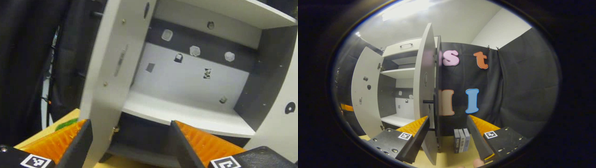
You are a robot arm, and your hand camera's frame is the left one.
**Tell me the distance from the viewpoint to the cabinet at (202, 69). I need it in centimeters. Digits only.**
66.9

**I want to know how far the point at (130, 95) is from the camera. I need it in centimeters. Digits only.**
56.3

**Tell me the distance between the camera and the point at (126, 55). I need it in centimeters. Digits only.**
27.8

**Range to the point at (54, 63)? I need it in centimeters. Digits only.**
73.2

**If I'm looking through this camera, how far away is the point at (191, 57)? I need it in centimeters. Digits only.**
65.9

**Distance between the point at (191, 26) and the cabinet at (202, 69) please
I need it in centimeters. Digits only.**
20.5

